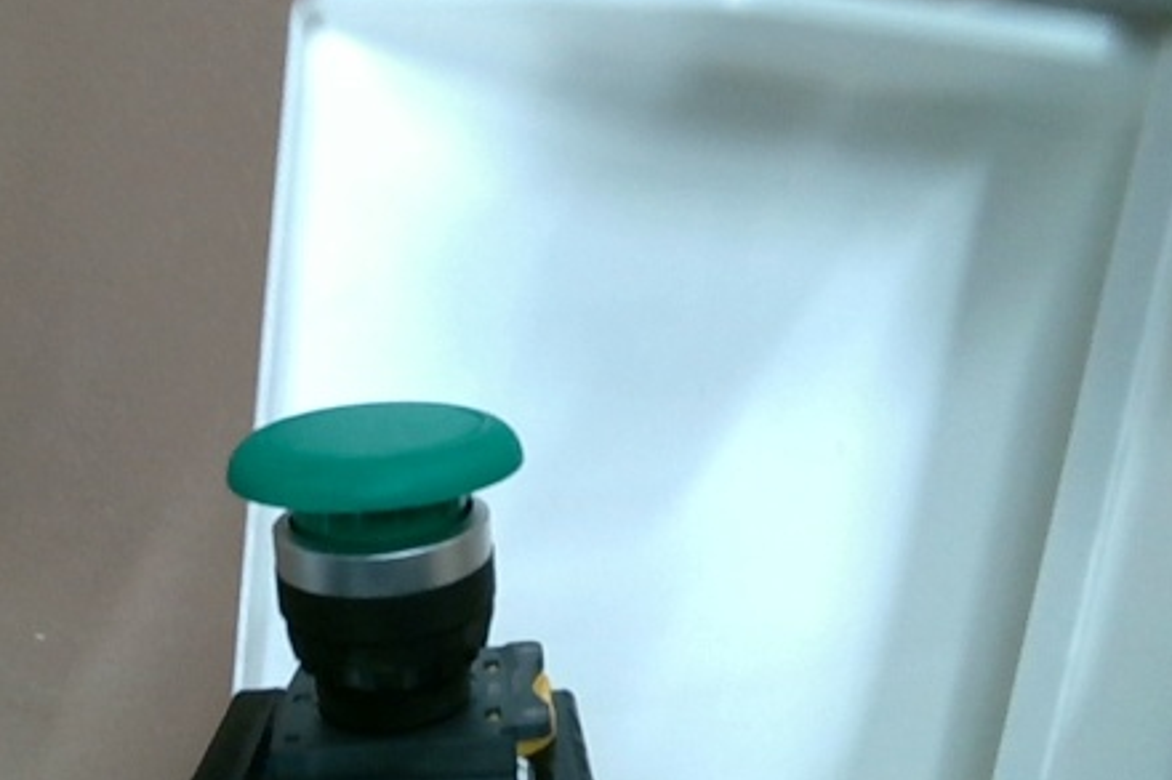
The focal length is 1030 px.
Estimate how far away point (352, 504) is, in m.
0.137
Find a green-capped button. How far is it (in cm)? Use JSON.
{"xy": [371, 477], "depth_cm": 13.8}
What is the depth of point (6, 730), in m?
0.340
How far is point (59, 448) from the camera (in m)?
0.321
